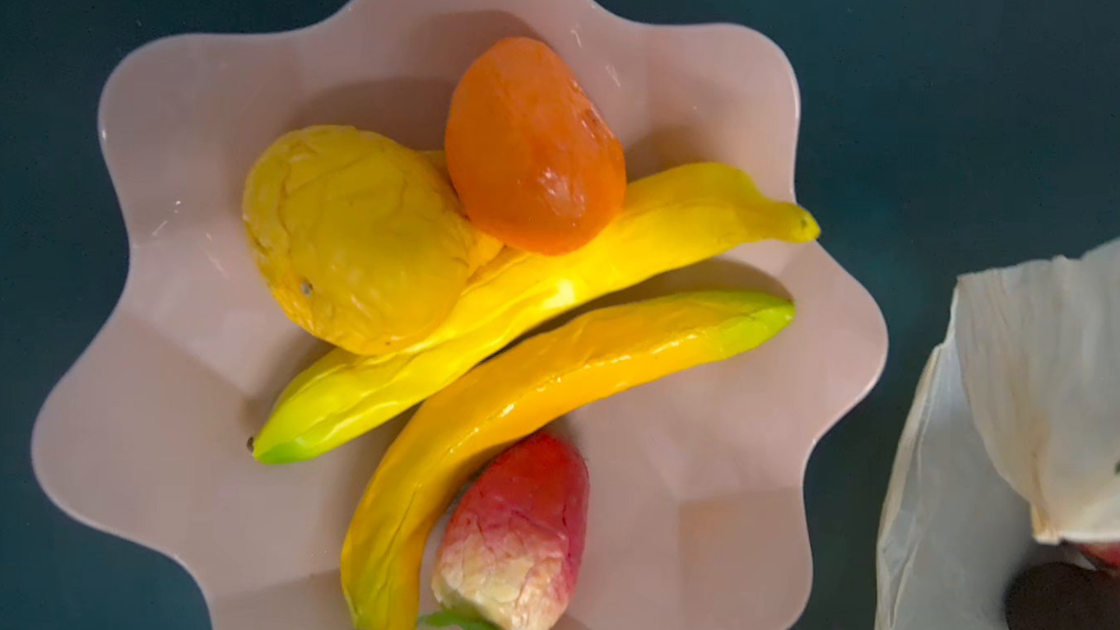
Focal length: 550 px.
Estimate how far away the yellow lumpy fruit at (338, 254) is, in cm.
15.2
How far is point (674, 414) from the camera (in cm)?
23.3
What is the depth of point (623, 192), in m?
0.17
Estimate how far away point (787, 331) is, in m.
0.21
